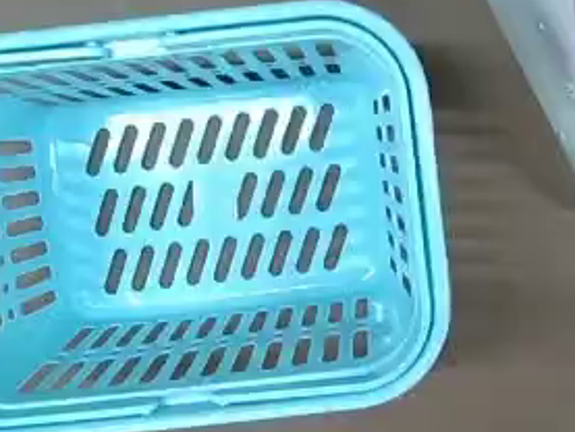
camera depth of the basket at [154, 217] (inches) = 25.6
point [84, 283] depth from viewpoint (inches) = 26.0
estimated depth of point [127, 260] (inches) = 25.9
